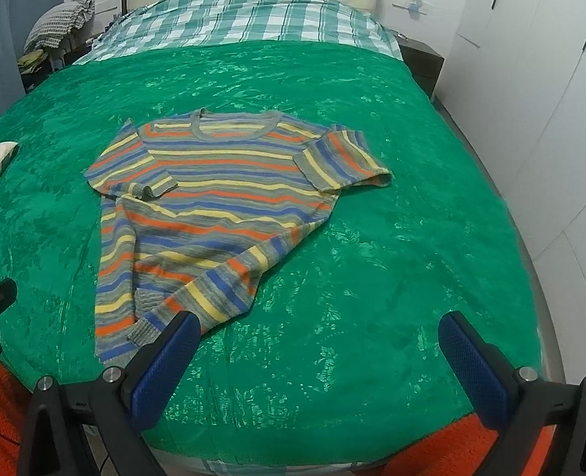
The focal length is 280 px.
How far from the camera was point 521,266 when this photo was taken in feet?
1.176

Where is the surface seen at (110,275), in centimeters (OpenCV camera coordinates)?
(-23.5, 4.8, 30.1)

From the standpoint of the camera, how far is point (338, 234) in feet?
1.232

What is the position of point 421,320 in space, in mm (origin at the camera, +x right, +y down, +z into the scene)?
(153, 102, 304)

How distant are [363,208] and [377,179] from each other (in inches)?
2.70

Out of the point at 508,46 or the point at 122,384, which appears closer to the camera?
the point at 122,384

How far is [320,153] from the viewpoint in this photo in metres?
0.459

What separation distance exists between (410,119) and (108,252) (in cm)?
65.6

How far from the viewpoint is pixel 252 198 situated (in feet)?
1.317

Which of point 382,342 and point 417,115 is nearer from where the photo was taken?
point 382,342

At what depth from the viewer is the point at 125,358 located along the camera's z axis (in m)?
0.247

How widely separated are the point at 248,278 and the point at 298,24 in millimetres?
1302

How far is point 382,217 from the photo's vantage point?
1.300ft

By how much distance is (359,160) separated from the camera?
17.61 inches

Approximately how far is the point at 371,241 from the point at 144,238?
0.312m

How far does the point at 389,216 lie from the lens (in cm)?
39.8

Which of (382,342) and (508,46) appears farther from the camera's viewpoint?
(508,46)

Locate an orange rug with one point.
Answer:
(450, 466)
